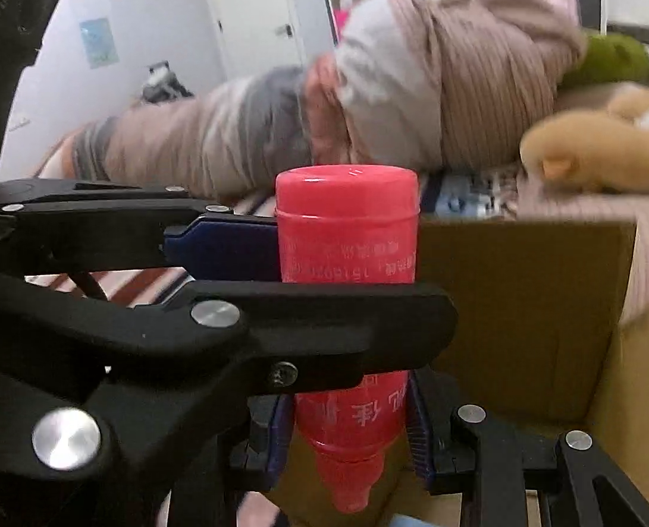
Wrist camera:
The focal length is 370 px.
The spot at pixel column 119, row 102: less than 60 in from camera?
No
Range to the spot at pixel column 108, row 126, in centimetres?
About 79.3 cm
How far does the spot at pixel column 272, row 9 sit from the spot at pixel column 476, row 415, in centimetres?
About 357.4 cm
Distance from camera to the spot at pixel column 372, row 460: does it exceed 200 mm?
No
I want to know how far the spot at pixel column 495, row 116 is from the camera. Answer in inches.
About 20.3 in
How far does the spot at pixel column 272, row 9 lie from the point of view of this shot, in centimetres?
About 272.3 cm
